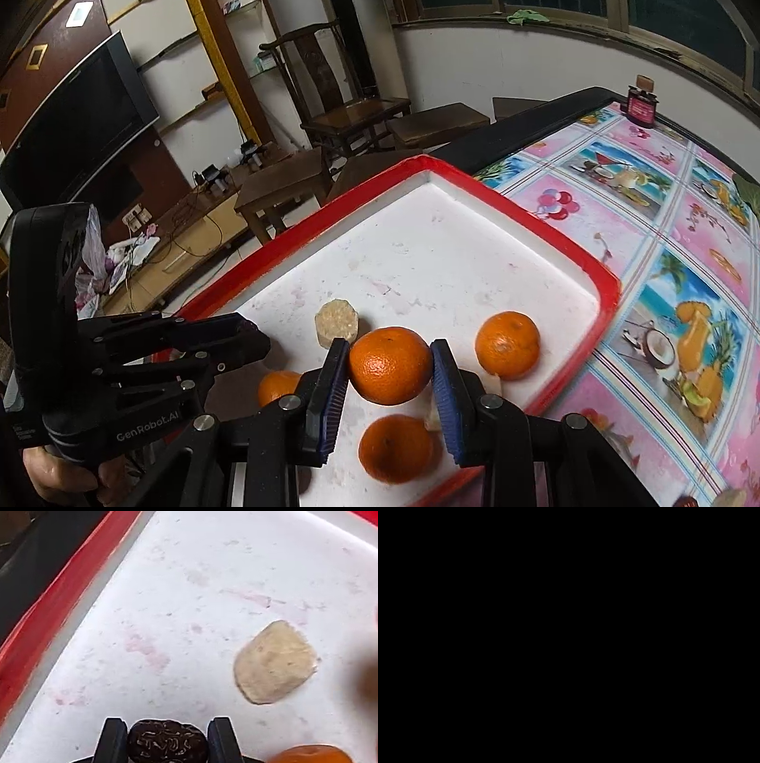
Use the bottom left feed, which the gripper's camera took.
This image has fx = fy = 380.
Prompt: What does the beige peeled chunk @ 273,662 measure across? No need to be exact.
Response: about 0.04 metres

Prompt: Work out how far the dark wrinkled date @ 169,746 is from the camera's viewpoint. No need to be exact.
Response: about 0.11 metres

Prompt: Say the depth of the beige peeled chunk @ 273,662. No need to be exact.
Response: about 0.14 metres

